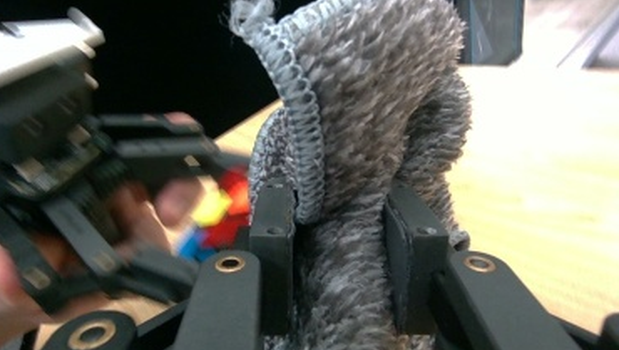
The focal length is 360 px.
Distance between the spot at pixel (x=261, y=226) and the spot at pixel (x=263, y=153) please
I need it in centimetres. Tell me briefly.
Roughly 2.8 centimetres in a straight line.
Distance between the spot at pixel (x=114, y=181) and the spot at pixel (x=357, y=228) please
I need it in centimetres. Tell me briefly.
Roughly 14.1 centimetres in a straight line.
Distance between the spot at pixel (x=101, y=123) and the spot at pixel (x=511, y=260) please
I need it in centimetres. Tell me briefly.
Roughly 27.0 centimetres in a straight line.
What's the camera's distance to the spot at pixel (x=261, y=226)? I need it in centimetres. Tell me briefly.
7.6 centimetres or so.
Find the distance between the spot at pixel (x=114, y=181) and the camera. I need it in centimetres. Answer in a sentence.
It's roughly 17.7 centimetres from the lens.
